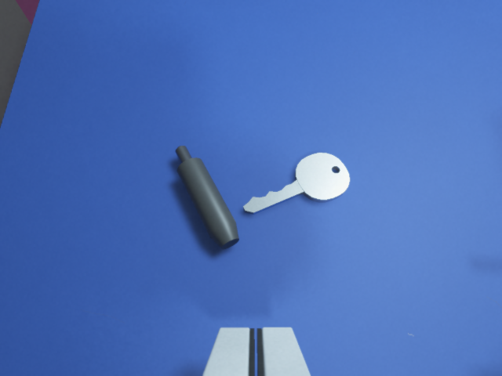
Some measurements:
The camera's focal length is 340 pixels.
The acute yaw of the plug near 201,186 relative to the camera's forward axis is 29°.
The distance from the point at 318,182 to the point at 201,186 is 5.2 cm.
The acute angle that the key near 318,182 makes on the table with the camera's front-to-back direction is 65°.
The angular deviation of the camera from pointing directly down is 27°.
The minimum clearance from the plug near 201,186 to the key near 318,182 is 0.7 cm.
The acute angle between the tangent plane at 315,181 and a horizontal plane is 0°.
